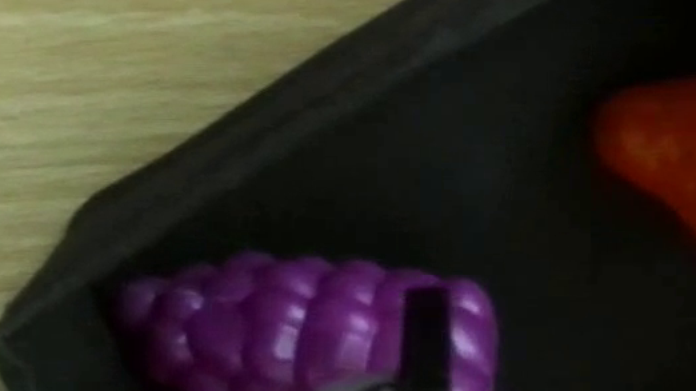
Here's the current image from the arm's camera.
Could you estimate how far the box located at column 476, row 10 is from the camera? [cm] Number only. 15
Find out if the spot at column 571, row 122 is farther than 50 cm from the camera no
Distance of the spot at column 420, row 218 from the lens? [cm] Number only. 21
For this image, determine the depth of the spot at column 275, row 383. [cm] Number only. 18
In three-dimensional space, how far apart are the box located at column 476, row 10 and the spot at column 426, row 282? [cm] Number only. 6
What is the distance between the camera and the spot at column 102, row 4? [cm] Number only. 21
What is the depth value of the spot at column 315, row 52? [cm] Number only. 21
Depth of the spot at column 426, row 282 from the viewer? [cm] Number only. 19
